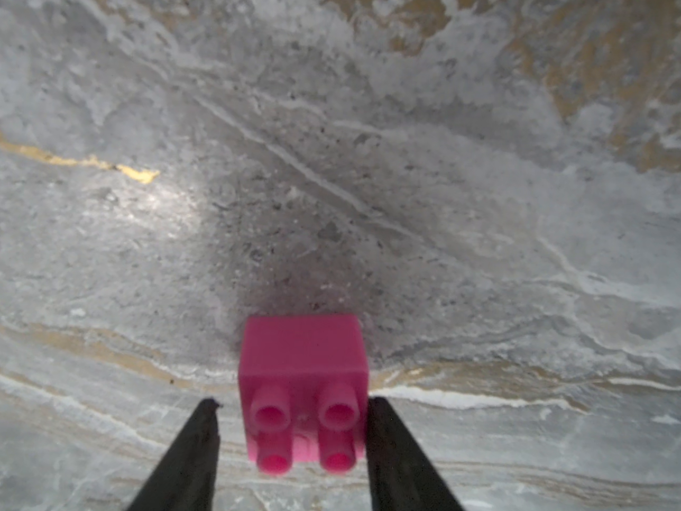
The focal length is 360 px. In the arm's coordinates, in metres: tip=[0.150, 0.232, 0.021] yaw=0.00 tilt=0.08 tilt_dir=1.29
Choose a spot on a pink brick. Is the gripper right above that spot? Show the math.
Pink brick: pixel (301, 352)
Going straight down, the gripper lands at: (298, 420)
Error right in the picture ≈ 0.000 m
Error up in the picture ≈ 0.020 m
Picture right, in the arm's axes = (cos(yaw), sin(yaw)) = (cos(0.00), sin(0.00)) = (1.000, 0.000)
Picture up, in the arm's axes = (-sin(yaw), cos(yaw)) = (0.000, 1.000)
Move = error right × picture right + error up × picture up = 0.000 × (1.000, 0.000) + 0.020 × (0.000, 1.000) = (0.000, 0.020) m
Target = tip + move = (0.150, 0.232) + (0.000, 0.020) = (0.150, 0.252) m
Distance to move = √(0.000² + 0.020²) = 0.02000 m
Lined up (within 0.02 m)? 0.02000 ≥ 0.02, so no
